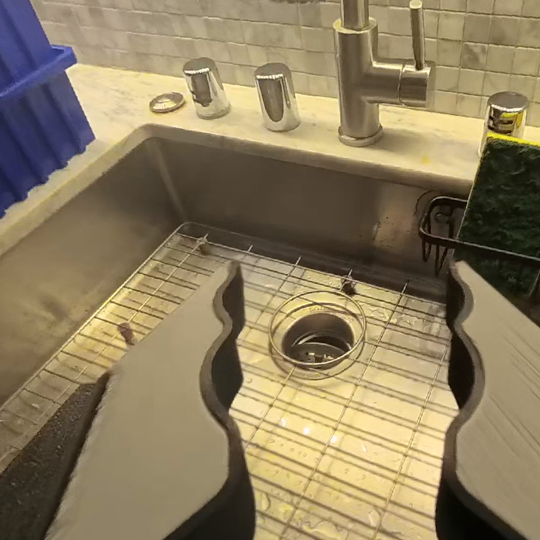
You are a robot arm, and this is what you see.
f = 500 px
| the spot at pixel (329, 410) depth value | 0.532 m |
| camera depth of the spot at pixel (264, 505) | 0.472 m |
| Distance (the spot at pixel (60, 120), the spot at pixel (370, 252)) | 0.391 m |
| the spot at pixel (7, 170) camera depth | 0.577 m |
